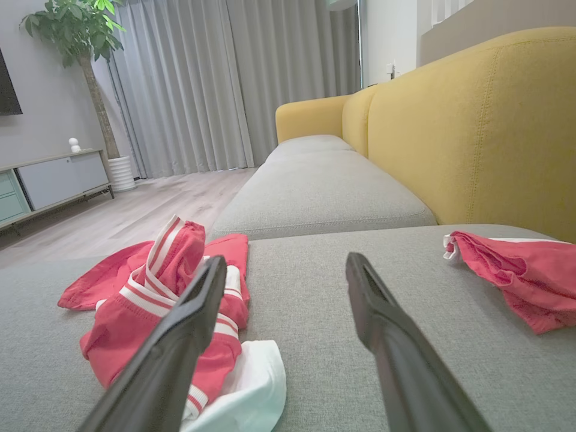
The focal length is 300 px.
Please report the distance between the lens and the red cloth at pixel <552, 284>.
23 centimetres
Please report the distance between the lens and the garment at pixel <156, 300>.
23 centimetres
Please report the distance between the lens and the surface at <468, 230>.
48 centimetres
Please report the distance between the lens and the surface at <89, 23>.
282 centimetres
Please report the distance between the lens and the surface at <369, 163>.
119 centimetres
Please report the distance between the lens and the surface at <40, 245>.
185 centimetres
